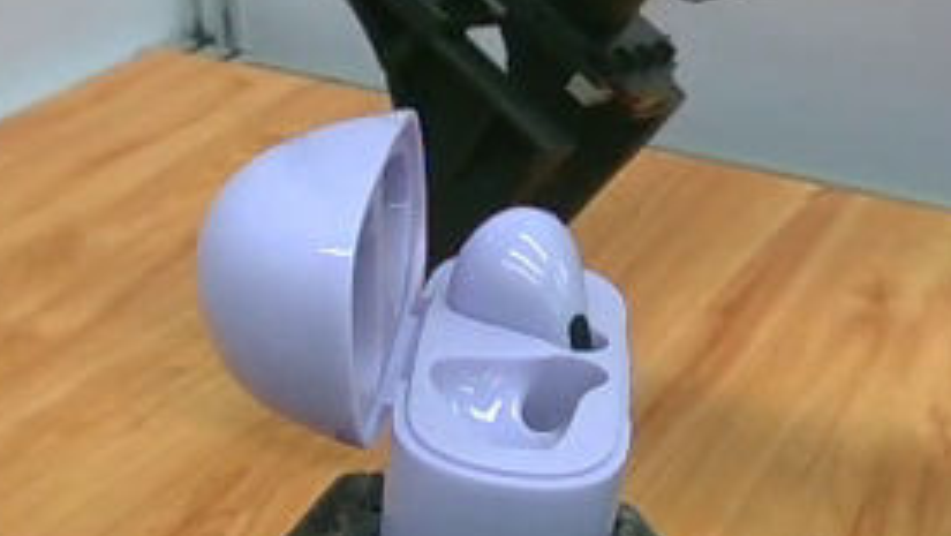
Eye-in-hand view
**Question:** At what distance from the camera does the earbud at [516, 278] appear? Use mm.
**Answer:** The depth is 128 mm.

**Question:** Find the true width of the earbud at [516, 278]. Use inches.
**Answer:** Roughly 0.5 in.

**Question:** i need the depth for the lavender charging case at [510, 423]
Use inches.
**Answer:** Depth: 4.6 in.

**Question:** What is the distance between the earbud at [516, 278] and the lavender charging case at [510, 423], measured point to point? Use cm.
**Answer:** That's roughly 1.7 cm.

